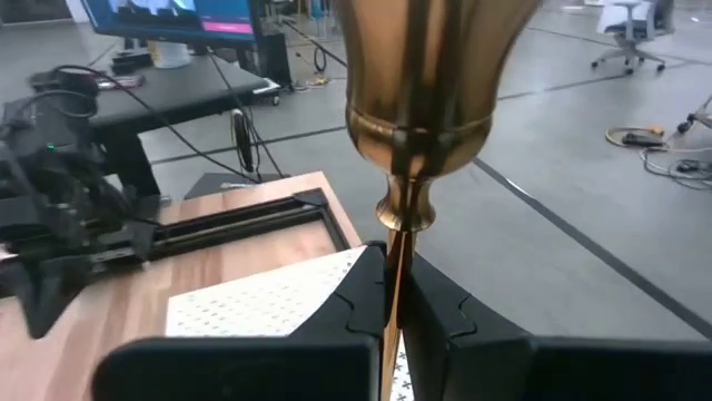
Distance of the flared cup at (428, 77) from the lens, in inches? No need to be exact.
Depth: 3 inches.
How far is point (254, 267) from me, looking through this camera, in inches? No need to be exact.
That's 23 inches.
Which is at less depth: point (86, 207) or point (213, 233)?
The closer one is point (86, 207).
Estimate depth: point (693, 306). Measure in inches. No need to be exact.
Estimated at 55 inches.
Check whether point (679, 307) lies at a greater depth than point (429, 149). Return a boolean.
true
